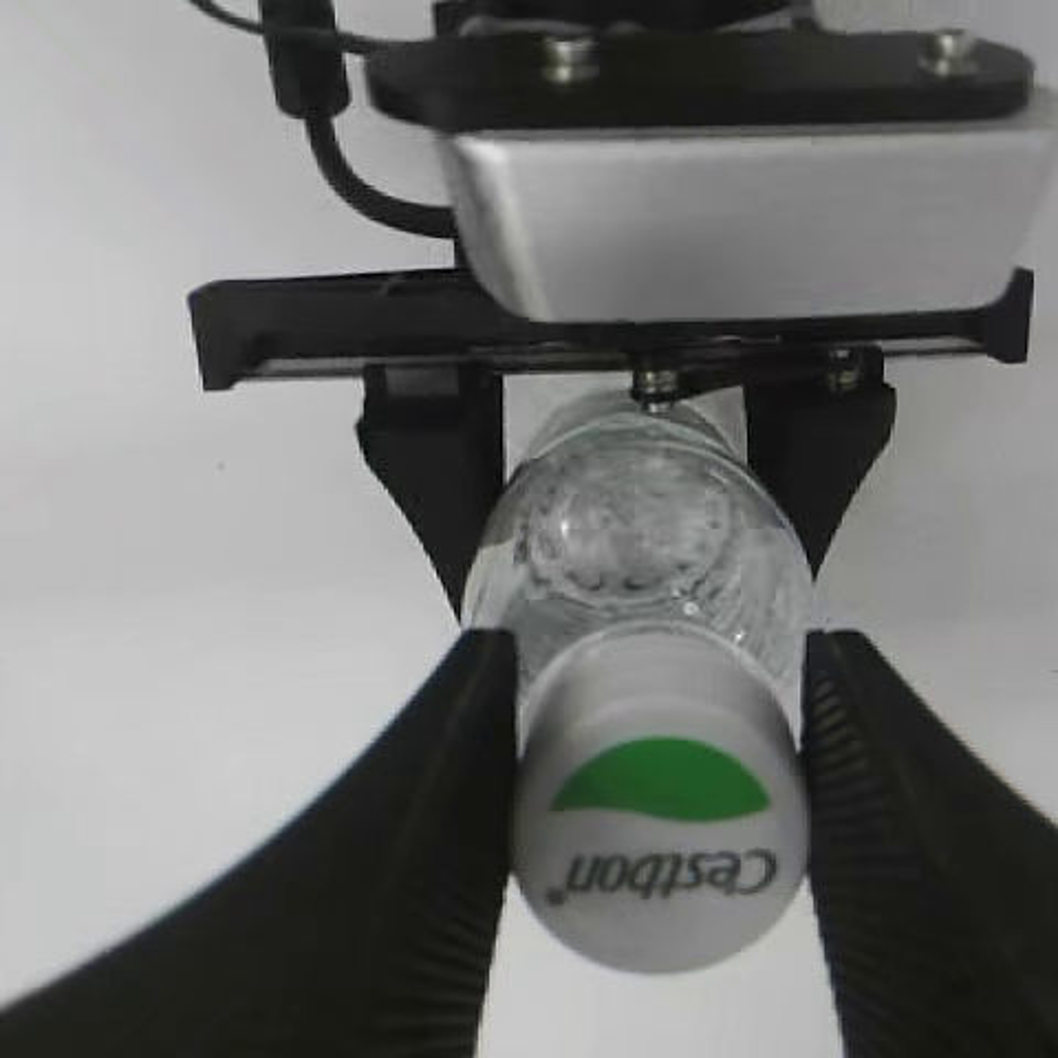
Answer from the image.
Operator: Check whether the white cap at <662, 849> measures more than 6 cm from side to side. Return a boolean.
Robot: false
